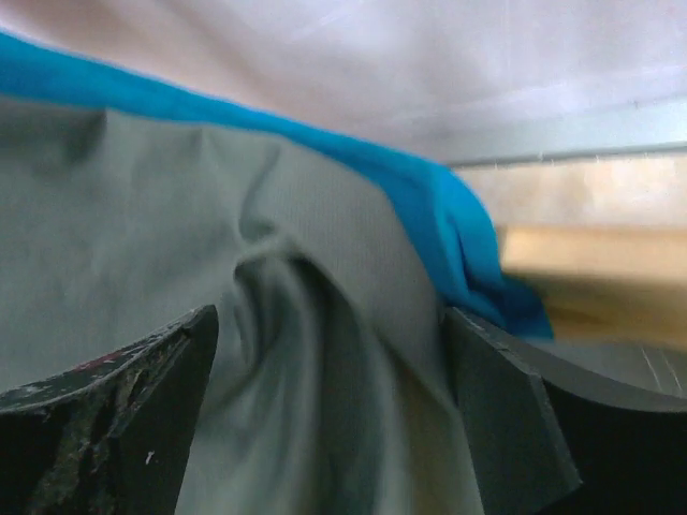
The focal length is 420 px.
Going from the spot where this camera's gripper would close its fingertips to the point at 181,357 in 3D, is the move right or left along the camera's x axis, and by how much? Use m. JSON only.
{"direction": "left", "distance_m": 0.042}

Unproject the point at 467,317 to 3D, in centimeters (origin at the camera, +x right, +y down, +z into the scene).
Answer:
(3.9, 1.8, 13.2)

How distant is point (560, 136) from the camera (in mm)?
192

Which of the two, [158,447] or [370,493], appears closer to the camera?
[158,447]

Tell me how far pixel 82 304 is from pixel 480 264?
0.495 feet

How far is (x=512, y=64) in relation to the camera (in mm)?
199

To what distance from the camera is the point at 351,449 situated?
0.501ft

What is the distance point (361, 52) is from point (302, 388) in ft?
0.56

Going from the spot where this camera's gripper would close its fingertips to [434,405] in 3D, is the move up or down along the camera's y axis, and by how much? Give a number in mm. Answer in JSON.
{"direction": "down", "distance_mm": 31}

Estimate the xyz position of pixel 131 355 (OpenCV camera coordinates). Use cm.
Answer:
(-5.1, 2.3, 10.0)

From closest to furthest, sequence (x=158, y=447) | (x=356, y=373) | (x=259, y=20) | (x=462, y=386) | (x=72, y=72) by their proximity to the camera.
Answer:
(x=158, y=447) < (x=462, y=386) < (x=356, y=373) < (x=72, y=72) < (x=259, y=20)

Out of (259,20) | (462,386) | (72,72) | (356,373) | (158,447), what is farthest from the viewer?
(259,20)

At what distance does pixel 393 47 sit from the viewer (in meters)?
0.21

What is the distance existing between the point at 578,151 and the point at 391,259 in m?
0.11

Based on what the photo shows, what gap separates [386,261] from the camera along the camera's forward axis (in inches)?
5.57

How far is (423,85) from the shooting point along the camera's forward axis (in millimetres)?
229

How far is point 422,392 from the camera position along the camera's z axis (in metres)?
0.15

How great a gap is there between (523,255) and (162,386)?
112 millimetres

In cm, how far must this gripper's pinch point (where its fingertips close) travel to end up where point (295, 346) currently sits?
2.0

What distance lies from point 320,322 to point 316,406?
30 mm

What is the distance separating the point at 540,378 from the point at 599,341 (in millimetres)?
86

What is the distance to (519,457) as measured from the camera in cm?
9.2

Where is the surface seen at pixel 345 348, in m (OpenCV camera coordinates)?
(0.001, 0.032, 0.157)

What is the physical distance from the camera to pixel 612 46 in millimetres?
172

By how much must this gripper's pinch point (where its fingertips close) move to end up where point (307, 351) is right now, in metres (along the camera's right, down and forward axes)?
(-0.010, 0.013, 0.006)
